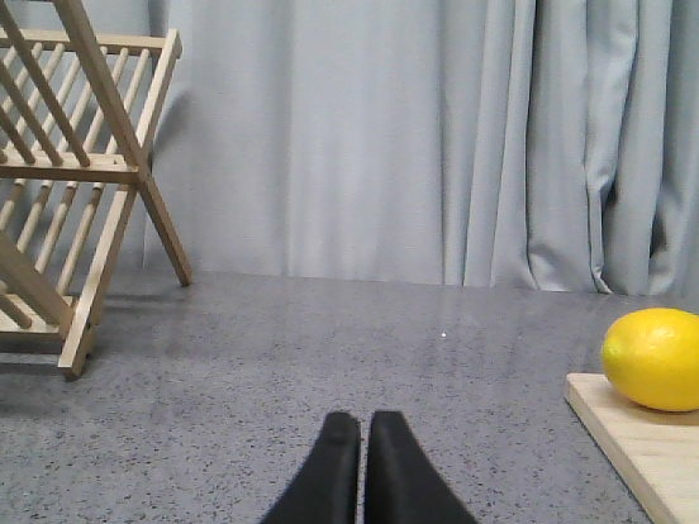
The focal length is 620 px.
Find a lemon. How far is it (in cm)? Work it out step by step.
Pixel: (666, 357)
Edge pixels: (670, 309), (670, 410)
Size in pixels = 410 - 309 = 101 px
Real size ≈ 6.1 cm
Depth = focal length * real size / size in pixels = 620 * 6.1 / 101 = 37.4 cm
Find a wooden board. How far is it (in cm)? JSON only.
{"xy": [695, 467], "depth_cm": 33.4}
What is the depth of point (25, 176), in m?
0.525
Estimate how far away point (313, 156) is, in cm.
77.5
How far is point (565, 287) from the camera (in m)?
0.784
